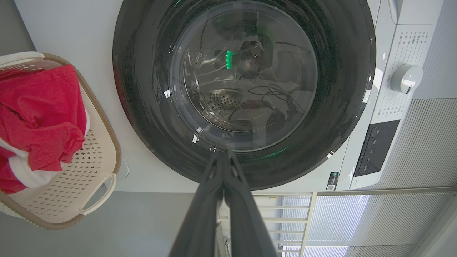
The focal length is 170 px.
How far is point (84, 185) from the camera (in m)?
0.364
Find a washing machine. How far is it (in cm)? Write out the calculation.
Position in the image: (276, 80)
Opposite edges: (119, 96), (411, 96)
Apparent size = 411 - 119 = 292 px
Real size ~ 57.2 cm
Depth = focal length * real size / apparent size = 170 * 57.2 / 292 = 33.3 cm
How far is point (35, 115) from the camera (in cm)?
25.0
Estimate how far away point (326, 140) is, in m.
0.337
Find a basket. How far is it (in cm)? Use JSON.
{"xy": [50, 205], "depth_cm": 31.0}
